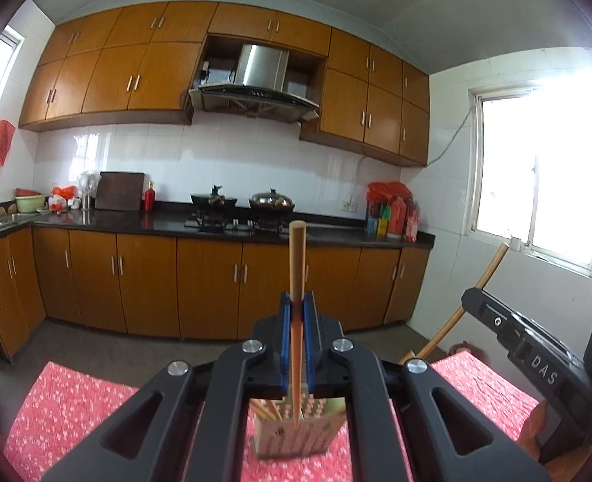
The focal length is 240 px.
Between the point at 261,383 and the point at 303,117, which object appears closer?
the point at 261,383

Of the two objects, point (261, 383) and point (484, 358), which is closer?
point (261, 383)

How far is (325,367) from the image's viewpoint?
0.07 meters

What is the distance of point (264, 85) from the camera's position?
1.42 meters

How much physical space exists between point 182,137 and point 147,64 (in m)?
0.67

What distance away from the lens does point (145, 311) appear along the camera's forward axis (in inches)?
49.35

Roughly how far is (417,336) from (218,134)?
2.42m

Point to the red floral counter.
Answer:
(70, 408)

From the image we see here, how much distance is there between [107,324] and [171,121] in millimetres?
1524

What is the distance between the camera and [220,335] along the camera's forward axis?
57.40 inches

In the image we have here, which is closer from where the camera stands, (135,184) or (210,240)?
(210,240)

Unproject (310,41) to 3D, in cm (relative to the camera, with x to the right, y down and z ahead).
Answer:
(10.6, -151.6, 136.2)

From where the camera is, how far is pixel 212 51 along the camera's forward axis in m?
1.38

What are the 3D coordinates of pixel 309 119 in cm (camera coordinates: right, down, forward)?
(10.5, -92.7, 168.5)

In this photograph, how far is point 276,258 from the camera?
1454 millimetres

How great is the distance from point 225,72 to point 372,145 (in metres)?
1.35

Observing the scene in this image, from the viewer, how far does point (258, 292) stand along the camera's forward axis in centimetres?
146.8

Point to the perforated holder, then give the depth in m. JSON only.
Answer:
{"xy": [294, 435], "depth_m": 0.266}

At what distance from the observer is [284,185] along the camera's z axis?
1.96 metres
